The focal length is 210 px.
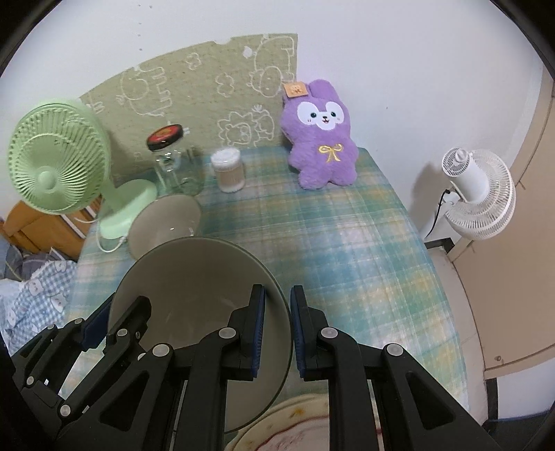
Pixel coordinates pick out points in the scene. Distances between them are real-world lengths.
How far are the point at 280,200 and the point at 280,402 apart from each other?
316mm

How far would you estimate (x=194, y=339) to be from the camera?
0.482ft

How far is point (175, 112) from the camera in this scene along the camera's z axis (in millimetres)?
361

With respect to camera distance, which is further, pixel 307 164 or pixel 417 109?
pixel 417 109

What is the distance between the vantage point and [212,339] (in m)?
0.073

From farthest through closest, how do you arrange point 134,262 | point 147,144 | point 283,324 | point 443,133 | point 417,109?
point 443,133
point 417,109
point 134,262
point 147,144
point 283,324

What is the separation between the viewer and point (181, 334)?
0.474 ft

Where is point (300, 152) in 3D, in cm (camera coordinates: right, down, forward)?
(4.3, -15.2, 36.0)

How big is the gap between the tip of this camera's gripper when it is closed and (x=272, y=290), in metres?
0.019

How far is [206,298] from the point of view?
5.99 inches

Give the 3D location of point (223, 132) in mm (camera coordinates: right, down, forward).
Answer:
(-117, -235, 423)

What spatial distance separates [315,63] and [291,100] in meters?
0.107

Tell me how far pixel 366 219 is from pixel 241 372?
0.338m

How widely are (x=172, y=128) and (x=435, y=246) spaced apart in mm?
1444

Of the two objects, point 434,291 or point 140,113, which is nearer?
point 434,291

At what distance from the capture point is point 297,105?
33.0 cm

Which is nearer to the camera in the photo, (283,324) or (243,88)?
(283,324)

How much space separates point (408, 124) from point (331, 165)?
0.317 m

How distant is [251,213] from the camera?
0.364 metres

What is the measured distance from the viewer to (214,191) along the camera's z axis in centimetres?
40.5

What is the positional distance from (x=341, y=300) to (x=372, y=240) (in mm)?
116

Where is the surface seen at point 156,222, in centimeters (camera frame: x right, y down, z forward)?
(-19.1, -2.5, 30.4)

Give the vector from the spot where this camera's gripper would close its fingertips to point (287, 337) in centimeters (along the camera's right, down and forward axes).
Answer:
(0.4, 1.3, -3.0)

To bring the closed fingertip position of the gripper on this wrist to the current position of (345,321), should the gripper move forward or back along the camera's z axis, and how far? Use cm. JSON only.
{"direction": "forward", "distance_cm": 12.3}

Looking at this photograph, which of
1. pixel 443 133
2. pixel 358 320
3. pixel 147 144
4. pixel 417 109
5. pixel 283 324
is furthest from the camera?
pixel 443 133

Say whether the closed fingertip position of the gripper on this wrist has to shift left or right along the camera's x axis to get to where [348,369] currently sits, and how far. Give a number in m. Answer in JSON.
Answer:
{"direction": "right", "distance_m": 0.022}

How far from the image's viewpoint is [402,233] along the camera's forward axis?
325mm
